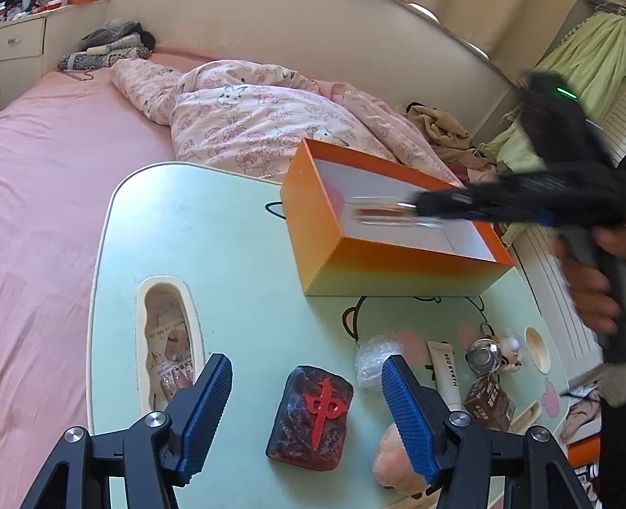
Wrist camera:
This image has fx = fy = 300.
> Depth-wise, which is further back, the cream tube at <445, 371> or the red character at <319, 424>?
The cream tube
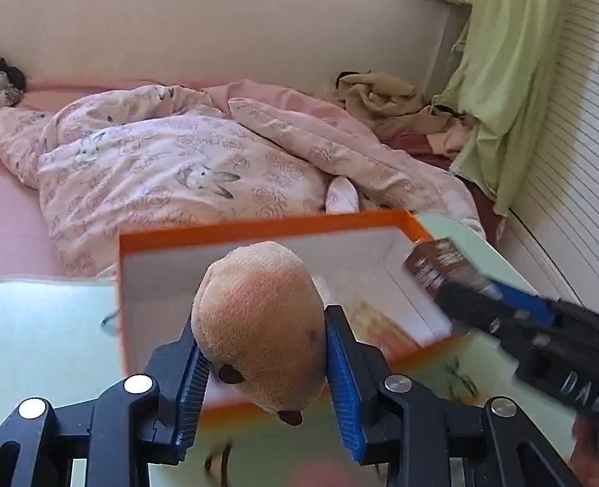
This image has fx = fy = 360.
> Depth-wise, which is further back, the soft brown toy at <265, 332> or point <437, 179>?
Point <437, 179>
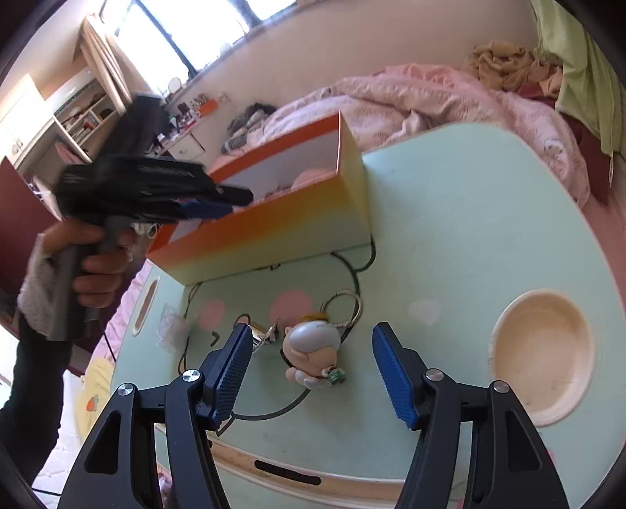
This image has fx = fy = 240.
> Depth-wise, which is further back, the small gold clip at <262, 333> or the slot handle at <147, 305>?
The slot handle
